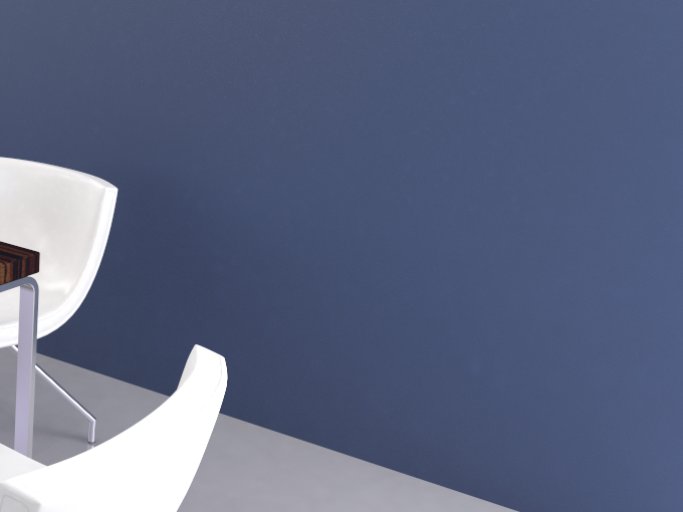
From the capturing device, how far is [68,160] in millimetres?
3009

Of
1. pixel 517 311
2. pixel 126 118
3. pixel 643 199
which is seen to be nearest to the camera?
pixel 643 199

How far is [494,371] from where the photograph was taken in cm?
258

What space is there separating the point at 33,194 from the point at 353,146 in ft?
3.12

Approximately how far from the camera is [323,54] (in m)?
2.57

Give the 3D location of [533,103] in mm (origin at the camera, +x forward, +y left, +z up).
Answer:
(2375, -512, 406)

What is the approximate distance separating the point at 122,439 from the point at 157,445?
0.15 ft

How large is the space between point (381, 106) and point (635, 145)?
2.29 ft

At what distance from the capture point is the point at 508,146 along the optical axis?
95.4 inches

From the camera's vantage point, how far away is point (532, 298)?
2490mm

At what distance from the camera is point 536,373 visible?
8.31 feet

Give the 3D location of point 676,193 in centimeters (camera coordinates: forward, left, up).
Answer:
(229, -85, 16)

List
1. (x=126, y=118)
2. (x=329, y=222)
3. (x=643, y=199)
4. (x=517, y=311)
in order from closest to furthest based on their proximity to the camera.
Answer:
(x=643, y=199) → (x=517, y=311) → (x=329, y=222) → (x=126, y=118)

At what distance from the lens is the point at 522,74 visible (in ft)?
7.78

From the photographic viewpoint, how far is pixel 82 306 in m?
3.12

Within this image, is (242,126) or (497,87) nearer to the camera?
(497,87)

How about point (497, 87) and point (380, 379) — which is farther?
point (380, 379)

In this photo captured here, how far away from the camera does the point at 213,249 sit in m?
2.86

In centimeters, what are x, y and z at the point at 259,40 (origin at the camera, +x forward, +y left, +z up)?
(264, 24, 64)

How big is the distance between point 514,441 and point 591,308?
0.46 m

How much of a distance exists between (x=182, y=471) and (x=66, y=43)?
2.06 meters

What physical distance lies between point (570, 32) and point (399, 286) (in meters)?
0.86

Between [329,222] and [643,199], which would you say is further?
[329,222]
